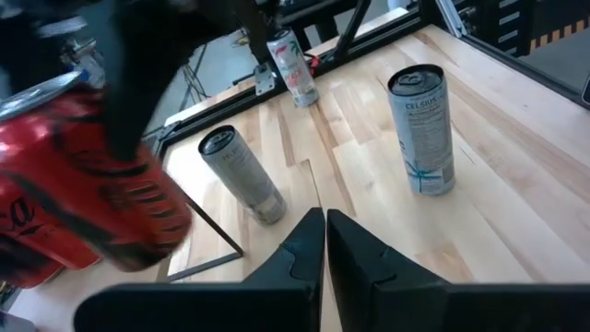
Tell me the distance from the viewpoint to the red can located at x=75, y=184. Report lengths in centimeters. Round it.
Roughly 16 centimeters
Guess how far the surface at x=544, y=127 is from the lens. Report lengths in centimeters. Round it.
Roughly 38 centimeters
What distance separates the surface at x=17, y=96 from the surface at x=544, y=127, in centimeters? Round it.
Roughly 52 centimeters
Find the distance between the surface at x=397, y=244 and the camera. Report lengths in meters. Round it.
Roughly 0.35 meters
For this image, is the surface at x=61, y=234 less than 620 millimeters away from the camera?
Yep
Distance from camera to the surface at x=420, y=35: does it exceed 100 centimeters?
Nope
